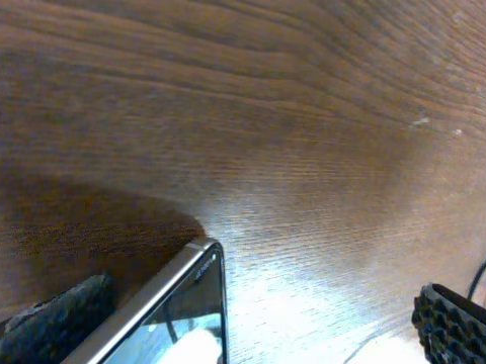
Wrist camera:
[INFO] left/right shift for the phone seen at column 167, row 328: 2.8 centimeters to the left.
